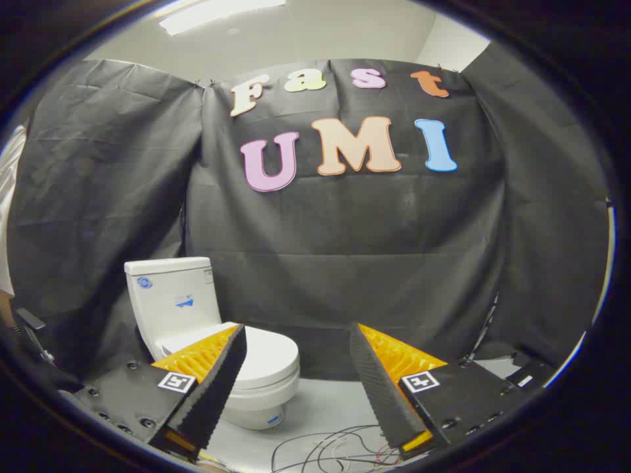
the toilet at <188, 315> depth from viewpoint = 660 millimeters
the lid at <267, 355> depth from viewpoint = 499 millimeters
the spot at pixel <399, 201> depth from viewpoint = 800 millimeters
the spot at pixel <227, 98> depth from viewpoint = 908 millimeters
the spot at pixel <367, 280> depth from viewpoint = 842 millimeters
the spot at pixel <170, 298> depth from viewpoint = 604 millimeters
